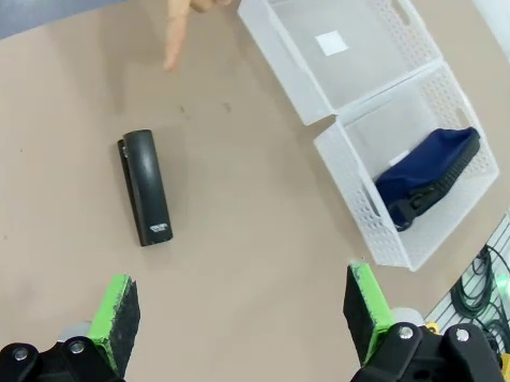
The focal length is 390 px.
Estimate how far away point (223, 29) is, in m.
0.499
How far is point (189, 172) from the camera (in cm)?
43.3
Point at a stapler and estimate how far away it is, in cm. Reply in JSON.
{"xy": [146, 188], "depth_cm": 36.4}
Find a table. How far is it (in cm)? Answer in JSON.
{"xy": [13, 158], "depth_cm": 37.0}
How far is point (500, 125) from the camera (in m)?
0.704
